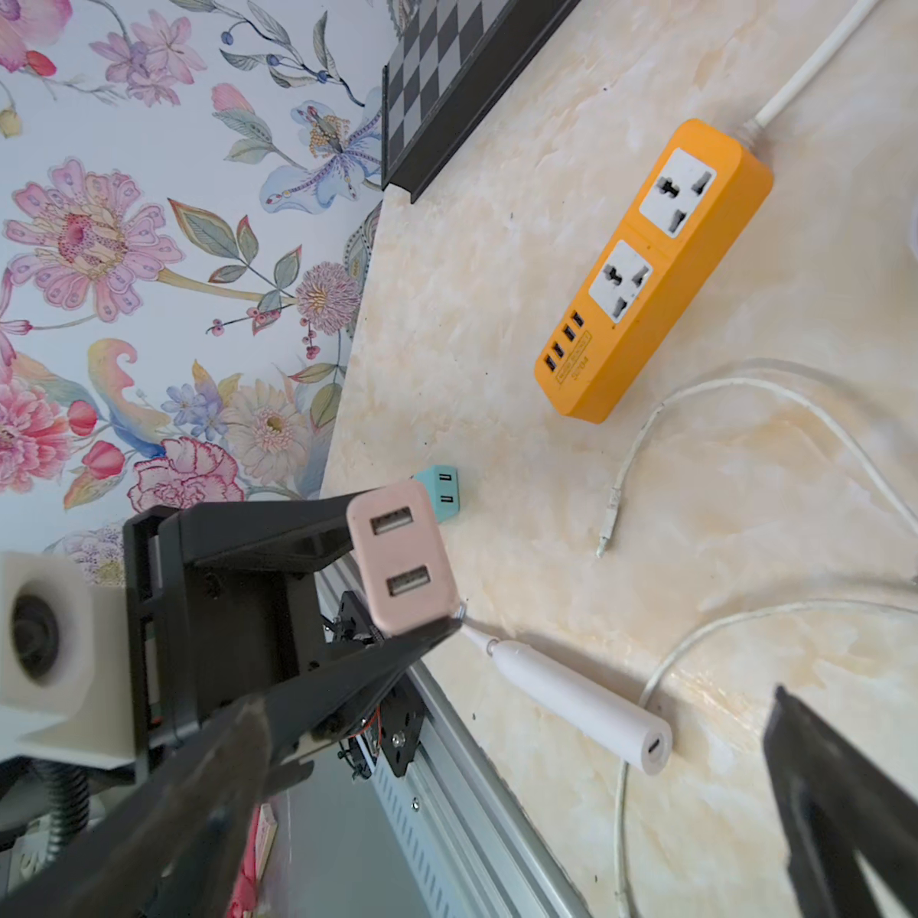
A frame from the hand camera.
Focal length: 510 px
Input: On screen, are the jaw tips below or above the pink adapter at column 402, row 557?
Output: In the photo, the jaw tips are below the pink adapter at column 402, row 557.
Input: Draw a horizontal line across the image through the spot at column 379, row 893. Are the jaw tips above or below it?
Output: The jaw tips appear above the spot at column 379, row 893 in the image.
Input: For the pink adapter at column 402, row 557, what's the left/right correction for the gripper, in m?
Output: Estimate: 0.034 meters left.
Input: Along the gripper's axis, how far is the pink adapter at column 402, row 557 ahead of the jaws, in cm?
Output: Estimated 5.6 centimeters.
